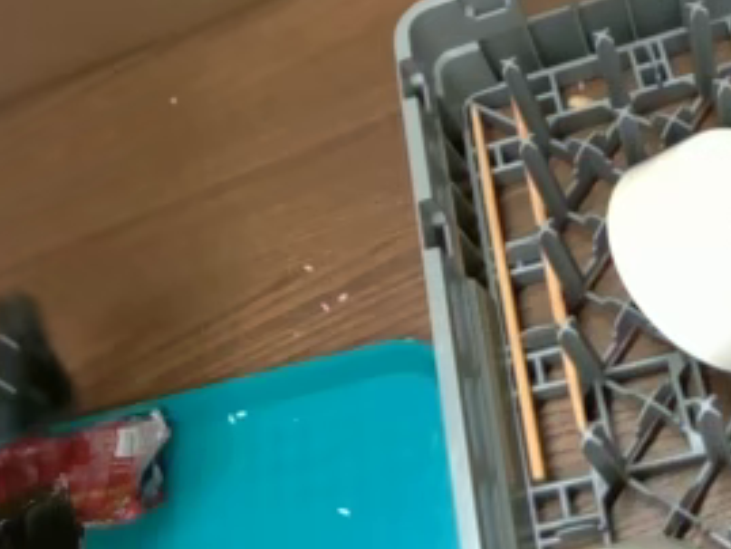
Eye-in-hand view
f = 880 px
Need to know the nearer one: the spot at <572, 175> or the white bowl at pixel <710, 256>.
the white bowl at pixel <710, 256>
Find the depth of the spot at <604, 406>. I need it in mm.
464 mm
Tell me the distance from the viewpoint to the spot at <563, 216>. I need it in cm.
51.0 cm
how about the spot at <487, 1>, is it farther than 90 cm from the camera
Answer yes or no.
no
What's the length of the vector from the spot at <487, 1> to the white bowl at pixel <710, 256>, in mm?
219 mm
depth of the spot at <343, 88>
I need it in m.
0.647 m
